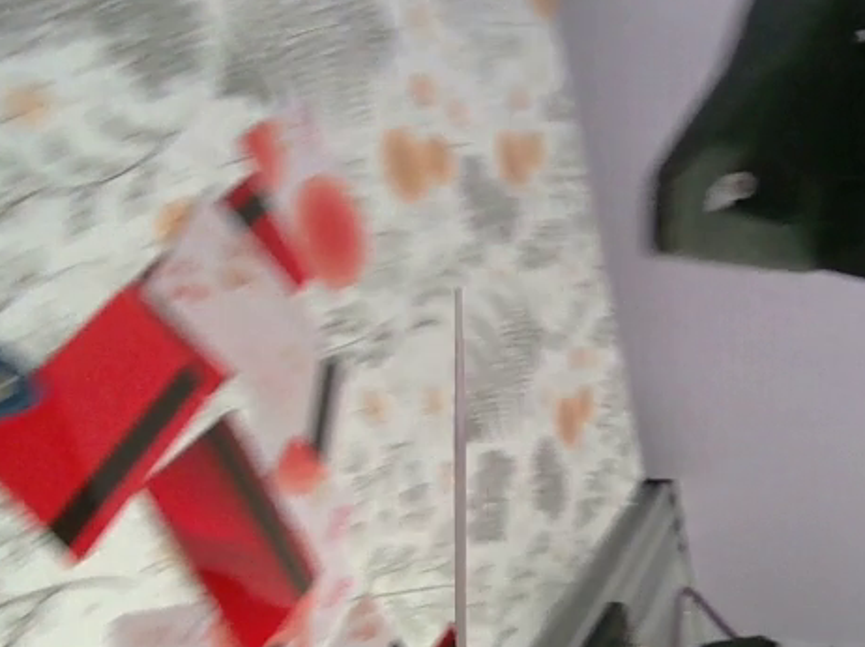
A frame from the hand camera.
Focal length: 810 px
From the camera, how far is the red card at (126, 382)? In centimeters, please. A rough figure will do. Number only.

28

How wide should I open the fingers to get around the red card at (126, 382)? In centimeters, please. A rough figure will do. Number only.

5

